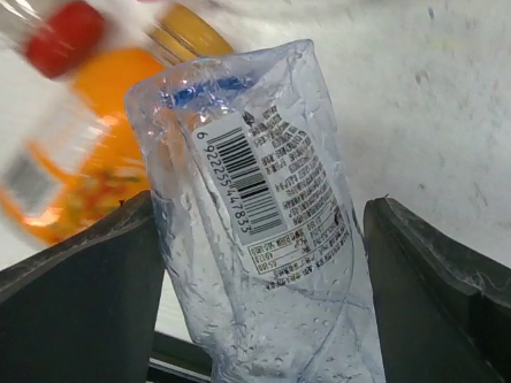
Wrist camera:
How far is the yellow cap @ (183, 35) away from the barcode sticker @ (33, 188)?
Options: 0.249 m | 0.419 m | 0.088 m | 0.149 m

0.088 m

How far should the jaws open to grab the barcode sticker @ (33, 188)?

0.018 m

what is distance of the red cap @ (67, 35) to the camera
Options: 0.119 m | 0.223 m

0.223 m

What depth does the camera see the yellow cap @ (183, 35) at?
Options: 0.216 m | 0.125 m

0.216 m

